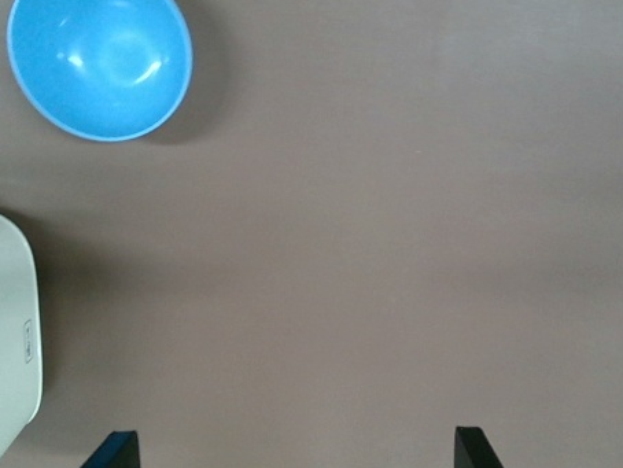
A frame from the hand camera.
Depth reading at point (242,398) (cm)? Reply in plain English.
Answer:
56.6cm.
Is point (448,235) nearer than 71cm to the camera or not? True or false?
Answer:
True.
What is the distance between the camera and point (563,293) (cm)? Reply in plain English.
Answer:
Roughly 55.4cm from the viewpoint.
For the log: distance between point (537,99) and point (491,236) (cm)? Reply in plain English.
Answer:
Best guess: 13.9cm.
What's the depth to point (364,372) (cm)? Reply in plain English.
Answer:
56.6cm.
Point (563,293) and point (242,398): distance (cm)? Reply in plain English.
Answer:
Close to 36.0cm.
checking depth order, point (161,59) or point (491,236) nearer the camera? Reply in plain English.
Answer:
It's point (161,59).
